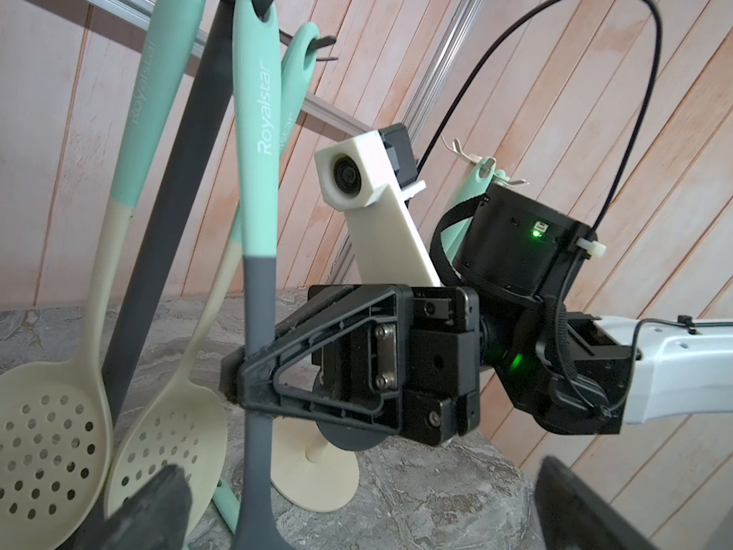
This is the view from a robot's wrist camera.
Prompt: Can you tell if the spot at pixel 729,529 is closer to the camera than the spot at pixel 64,389?
Response: No

Prompt: i need the depth for the spot at pixel 3,398
I need it in meters.
Response: 0.23 m

Prompt: What distance separates the spot at pixel 729,529 from the spot at pixel 21,256? I need it in meters.
Response: 0.80 m

Prompt: Which one is more in the foreground, the spot at pixel 16,506 or the spot at pixel 603,54?
Response: The spot at pixel 16,506

Prompt: distance camera the spot at pixel 21,256
I need it in meters.
Response: 0.46 m

Prompt: Is the spot at pixel 313,480 less than 0.9 m from the camera?
Response: Yes

